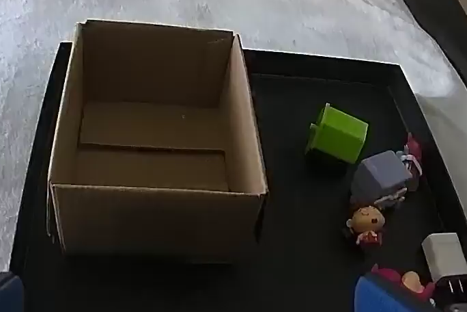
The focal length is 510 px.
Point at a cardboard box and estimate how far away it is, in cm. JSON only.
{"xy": [156, 166], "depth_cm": 45.5}
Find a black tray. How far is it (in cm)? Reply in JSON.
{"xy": [282, 305], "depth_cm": 38.6}
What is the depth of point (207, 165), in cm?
46.2
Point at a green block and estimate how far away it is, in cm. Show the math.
Position in the image: (338, 133)
Edges: (310, 126), (364, 140)
Size in pixels = √((364 - 310)² + (140 - 126)²) = 56 px
Real size ≈ 5.4 cm
Depth = focal length · real size / size in pixels = 510 · 5.4 / 56 = 49.2 cm
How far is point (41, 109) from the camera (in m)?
0.466
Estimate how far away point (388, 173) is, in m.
0.439
